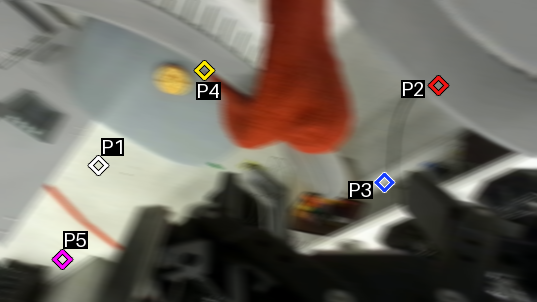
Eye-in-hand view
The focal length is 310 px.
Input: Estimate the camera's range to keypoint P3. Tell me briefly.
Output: Approximately 1.54 meters.
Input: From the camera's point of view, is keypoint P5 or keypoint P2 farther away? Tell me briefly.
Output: Keypoint P5, I'd say.
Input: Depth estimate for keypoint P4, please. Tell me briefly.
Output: Maybe 0.74 meters.
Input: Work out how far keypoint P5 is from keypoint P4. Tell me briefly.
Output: Just about 2.08 meters.
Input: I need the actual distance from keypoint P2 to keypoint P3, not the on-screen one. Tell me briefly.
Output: Somewhere around 1.45 meters.
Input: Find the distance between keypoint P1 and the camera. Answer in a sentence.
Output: I'd say 1.55 meters.
